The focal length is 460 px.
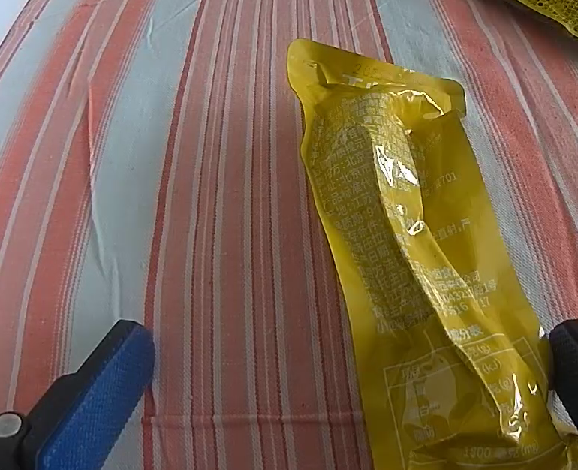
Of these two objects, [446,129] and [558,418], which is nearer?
[558,418]

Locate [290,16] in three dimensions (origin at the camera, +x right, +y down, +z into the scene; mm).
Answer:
(-1, -96, 188)

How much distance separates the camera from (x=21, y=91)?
185 mm

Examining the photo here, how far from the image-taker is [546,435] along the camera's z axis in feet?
0.261

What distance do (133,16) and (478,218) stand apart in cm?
19.0

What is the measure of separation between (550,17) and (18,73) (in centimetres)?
25.4

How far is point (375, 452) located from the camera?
0.089 metres

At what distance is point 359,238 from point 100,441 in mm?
74

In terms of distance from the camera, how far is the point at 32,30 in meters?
0.214

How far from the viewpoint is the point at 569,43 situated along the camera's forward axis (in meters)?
0.166

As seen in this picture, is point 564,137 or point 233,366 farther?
point 564,137

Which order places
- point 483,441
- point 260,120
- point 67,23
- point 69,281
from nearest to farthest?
point 483,441 < point 69,281 < point 260,120 < point 67,23

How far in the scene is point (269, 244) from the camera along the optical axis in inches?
5.15

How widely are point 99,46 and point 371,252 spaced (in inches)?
6.68

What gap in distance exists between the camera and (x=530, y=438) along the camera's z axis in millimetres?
78

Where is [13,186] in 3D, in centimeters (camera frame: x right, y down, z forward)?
(-10.6, -1.6, 15.4)

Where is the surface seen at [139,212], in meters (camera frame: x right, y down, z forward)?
(-0.047, -0.006, 0.142)

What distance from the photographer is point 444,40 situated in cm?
17.1

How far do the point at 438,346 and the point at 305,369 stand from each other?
3.6cm

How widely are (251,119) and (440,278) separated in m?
0.090

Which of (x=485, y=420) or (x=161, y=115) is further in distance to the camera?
(x=161, y=115)

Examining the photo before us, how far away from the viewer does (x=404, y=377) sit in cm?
9.2

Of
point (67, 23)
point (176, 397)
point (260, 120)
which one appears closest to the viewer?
point (176, 397)
